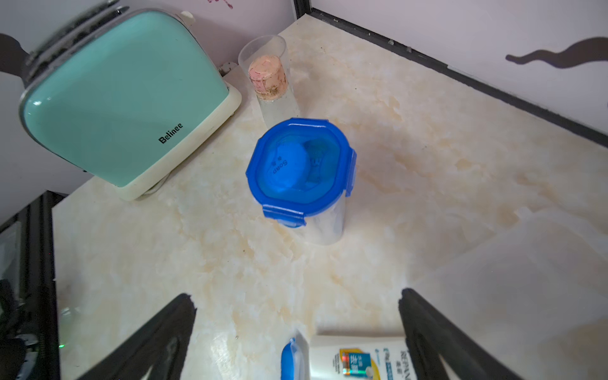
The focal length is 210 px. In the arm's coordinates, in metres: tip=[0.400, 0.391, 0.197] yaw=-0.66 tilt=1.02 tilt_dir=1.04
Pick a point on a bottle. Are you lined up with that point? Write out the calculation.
Bottle: at (358, 358)
Going straight down, the gripper lands at: (328, 314)
Gap right in the image ≈ 0.028 m
Gap up in the image ≈ -0.035 m
Image right, in the arm's axes = (cos(yaw), sin(yaw)) = (cos(-0.66), sin(-0.66)) = (0.790, -0.613)
Image up, in the arm's axes = (-sin(yaw), cos(yaw)) = (0.613, 0.790)
Move = gap right × image right + gap up × image up = 0.028 × (0.790, -0.613) + (-0.035) × (0.613, 0.790) = (0.001, -0.045) m
Target = tip + move = (0.400, 0.391) + (0.001, -0.045) = (0.401, 0.346) m
Length of the move = √(0.001² + (-0.045)²) = 0.045 m
Lined up (within 0.02 m)? 0.045 ≥ 0.02, so no
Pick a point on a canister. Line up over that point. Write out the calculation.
Canister: at (301, 167)
Going straight down, the gripper lands at: (328, 314)
Gap right in the image ≈ -0.004 m
Gap up in the image ≈ 0.090 m
Image right, in the arm's axes = (cos(yaw), sin(yaw)) = (cos(-0.66), sin(-0.66)) = (0.790, -0.613)
Image up, in the arm's axes = (-sin(yaw), cos(yaw)) = (0.613, 0.790)
Move = gap right × image right + gap up × image up = -0.004 × (0.790, -0.613) + 0.090 × (0.613, 0.790) = (0.052, 0.074) m
Target = tip + move = (0.400, 0.391) + (0.052, 0.074) = (0.452, 0.465) m
Length of the move = √(0.052² + 0.074²) = 0.090 m
Lined up before moving (within 0.02 m)? 0.090 ≥ 0.02, so no
